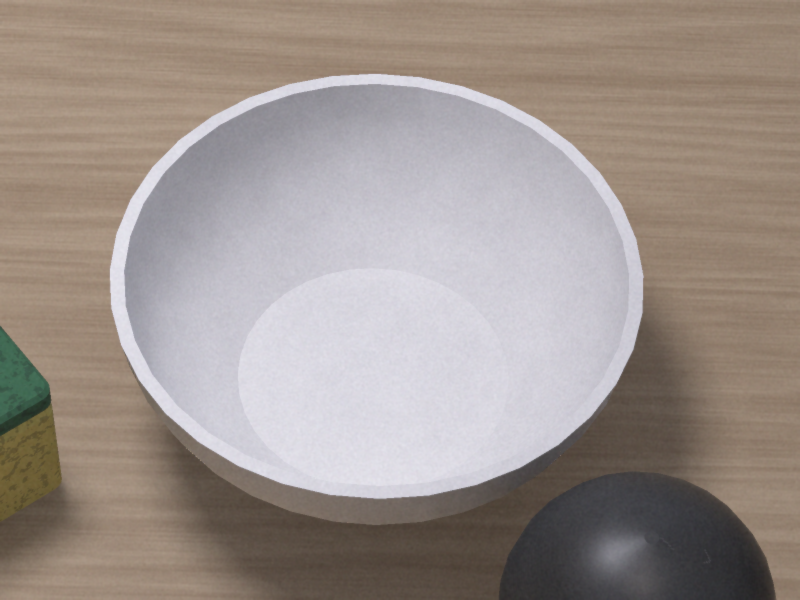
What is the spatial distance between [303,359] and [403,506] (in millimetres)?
72

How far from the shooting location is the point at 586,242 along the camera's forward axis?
0.57 metres

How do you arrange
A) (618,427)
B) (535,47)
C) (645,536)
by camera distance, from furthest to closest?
1. (535,47)
2. (618,427)
3. (645,536)

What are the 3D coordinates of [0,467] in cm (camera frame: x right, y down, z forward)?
(-8.4, 3.5, 53.9)

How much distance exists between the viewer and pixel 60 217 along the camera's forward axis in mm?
607

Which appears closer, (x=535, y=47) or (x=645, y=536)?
(x=645, y=536)

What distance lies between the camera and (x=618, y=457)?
0.57 metres

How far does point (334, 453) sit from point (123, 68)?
0.13 meters

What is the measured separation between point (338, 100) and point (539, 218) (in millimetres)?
53

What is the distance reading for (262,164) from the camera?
58.4 cm

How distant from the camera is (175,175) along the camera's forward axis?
56.6 centimetres

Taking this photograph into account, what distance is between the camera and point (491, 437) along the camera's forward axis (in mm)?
567

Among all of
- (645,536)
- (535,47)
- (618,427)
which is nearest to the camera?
(645,536)

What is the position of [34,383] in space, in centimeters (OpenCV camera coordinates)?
(-7.6, 1.7, 53.3)

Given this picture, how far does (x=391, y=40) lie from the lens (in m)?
0.64

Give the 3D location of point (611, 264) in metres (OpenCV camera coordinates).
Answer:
(0.046, -0.008, 0.561)

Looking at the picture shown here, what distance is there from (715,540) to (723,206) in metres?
0.14

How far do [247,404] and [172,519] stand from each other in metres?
0.03

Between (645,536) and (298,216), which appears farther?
(298,216)

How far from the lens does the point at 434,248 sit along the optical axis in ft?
1.95

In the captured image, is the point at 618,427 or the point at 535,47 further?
the point at 535,47

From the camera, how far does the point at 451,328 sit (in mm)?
586
